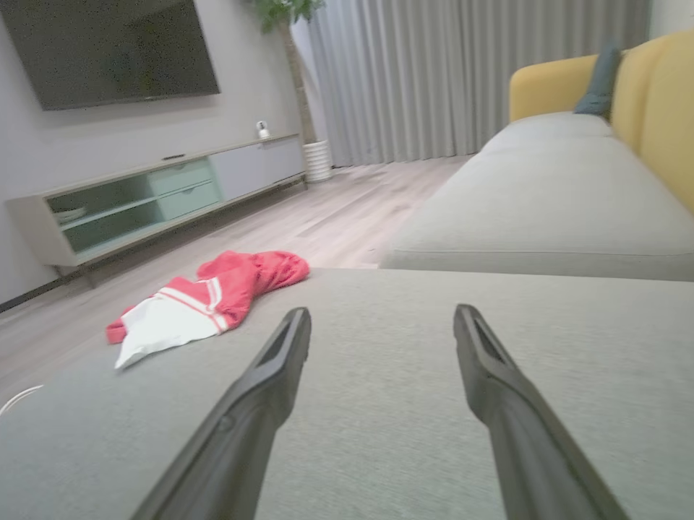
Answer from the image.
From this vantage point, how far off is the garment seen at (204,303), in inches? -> 19.1 inches
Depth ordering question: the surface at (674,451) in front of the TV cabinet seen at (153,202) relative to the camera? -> Yes
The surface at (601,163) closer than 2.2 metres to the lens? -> Yes
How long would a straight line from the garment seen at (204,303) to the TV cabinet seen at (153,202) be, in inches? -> 80.0 inches
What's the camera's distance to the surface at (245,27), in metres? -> 3.199 metres
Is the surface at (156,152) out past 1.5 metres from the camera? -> Yes
